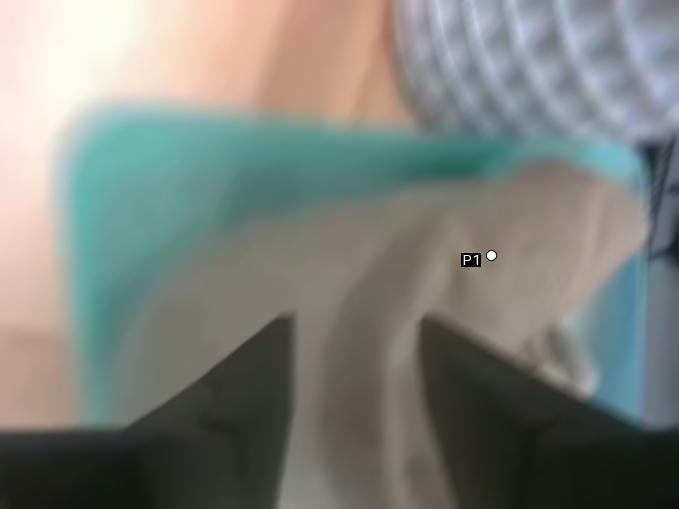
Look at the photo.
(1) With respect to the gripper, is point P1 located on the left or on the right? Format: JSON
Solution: {"estimate": "right"}
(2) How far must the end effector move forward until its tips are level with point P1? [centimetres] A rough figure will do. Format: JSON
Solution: {"estimate_cm": 5}
